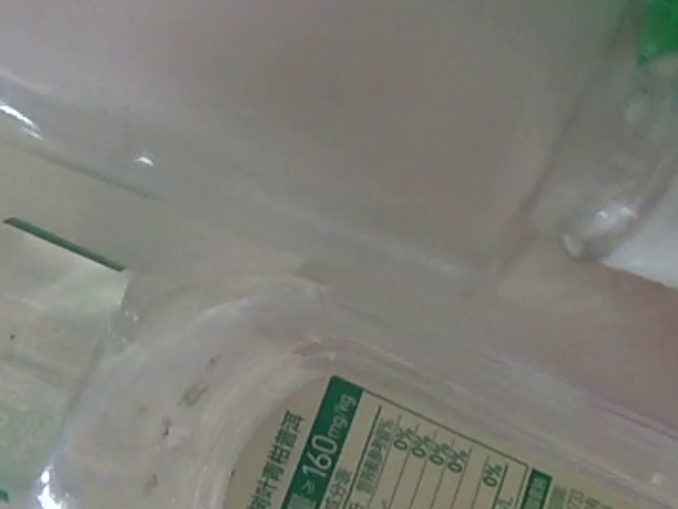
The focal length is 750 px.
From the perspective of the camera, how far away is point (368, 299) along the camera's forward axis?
14.6 cm

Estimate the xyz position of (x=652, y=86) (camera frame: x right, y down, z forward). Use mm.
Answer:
(38, -20, 93)

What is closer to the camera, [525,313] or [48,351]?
[48,351]

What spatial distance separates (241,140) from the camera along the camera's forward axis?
0.295ft

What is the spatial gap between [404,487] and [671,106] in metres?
0.057

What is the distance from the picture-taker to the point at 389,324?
14.7cm

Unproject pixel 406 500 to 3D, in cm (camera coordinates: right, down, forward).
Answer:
(0.8, 3.0, 9.1)

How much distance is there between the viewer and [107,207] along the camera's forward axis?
5.50 inches

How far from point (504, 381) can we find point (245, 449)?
0.234 feet

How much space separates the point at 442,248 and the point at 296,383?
0.026m

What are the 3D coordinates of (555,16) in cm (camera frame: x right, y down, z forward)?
(2.4, -2.6, 8.6)

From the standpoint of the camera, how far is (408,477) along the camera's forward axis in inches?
3.61

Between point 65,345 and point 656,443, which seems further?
point 656,443

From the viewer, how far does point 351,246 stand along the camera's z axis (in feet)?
0.319

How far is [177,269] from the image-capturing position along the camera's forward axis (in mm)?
143

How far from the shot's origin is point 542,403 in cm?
15.2

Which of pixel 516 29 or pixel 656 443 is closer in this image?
pixel 516 29

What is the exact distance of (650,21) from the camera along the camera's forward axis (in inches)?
4.04

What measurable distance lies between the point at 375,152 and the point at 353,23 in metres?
0.015

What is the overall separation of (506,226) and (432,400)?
0.95 inches

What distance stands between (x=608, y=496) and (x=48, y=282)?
80 mm
